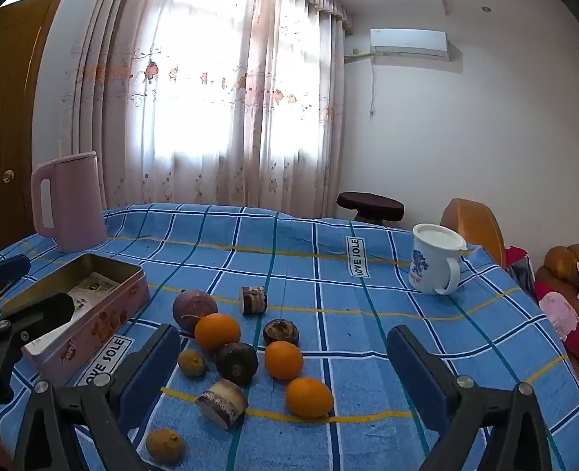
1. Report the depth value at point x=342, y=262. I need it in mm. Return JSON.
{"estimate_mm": 453}
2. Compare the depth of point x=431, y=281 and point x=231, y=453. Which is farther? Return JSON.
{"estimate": "point x=431, y=281"}
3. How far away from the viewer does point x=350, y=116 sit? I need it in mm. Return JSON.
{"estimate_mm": 2431}
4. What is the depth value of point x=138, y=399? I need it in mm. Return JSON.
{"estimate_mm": 59}
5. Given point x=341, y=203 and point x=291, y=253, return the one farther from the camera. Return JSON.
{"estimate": "point x=341, y=203"}
